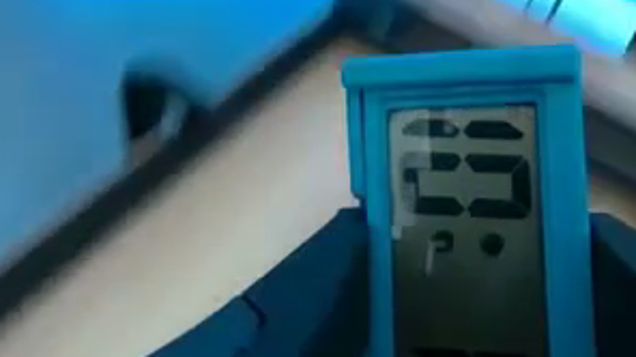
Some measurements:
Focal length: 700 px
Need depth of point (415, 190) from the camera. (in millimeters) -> ~98 millimeters
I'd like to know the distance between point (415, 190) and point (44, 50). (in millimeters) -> ~1828 millimeters
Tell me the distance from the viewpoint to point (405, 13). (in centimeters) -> ~58.7 centimeters
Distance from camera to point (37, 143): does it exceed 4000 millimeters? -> No
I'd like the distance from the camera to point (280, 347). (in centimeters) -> ~6.7 centimeters
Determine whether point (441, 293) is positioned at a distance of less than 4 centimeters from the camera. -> No
